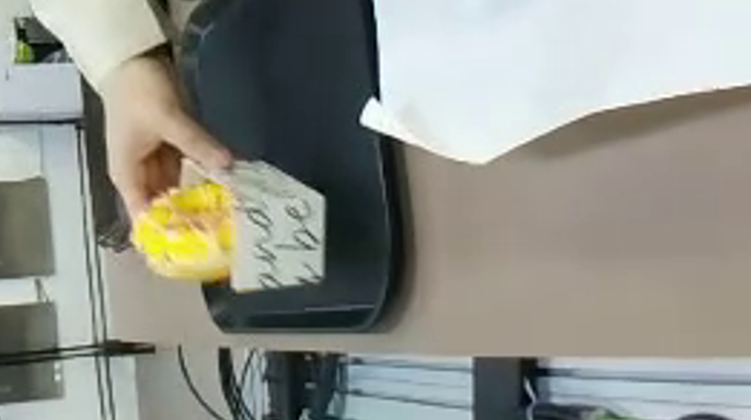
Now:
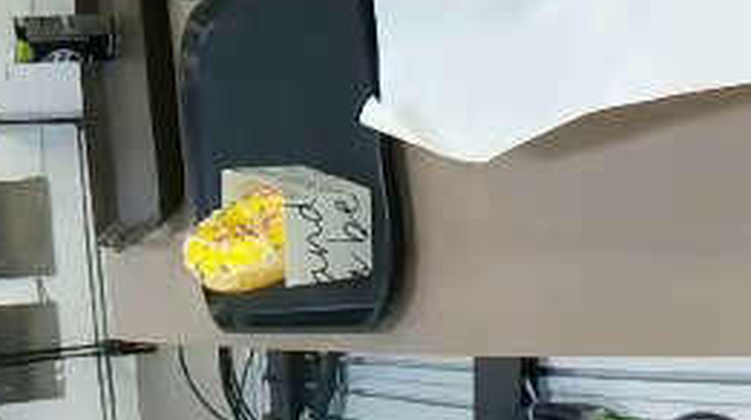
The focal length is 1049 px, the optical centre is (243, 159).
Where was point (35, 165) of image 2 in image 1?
[35, 166]
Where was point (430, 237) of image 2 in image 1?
[429, 238]
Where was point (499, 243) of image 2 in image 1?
[498, 244]
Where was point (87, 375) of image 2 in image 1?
[86, 375]
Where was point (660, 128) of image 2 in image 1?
[659, 129]
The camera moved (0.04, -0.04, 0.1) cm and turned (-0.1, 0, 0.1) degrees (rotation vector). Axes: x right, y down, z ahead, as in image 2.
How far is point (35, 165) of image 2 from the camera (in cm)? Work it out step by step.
Match in image 1: (35, 166)
Lens distortion: small
Without the rotation = (35, 166) rotated by (0.1, 0, -0.1) degrees = (35, 165)
Shift in x = 35 - 35 = 0 px, too small to triangulate
Depth: about 339.8 cm
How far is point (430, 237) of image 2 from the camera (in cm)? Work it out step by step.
Match in image 1: (429, 238)
Lens distortion: small
Without the rotation = (429, 238) rotated by (0.1, 0, -0.1) degrees = (429, 236)
Shift in x = 429 - 430 = -1 px, too small to triangulate
Depth: about 53.6 cm
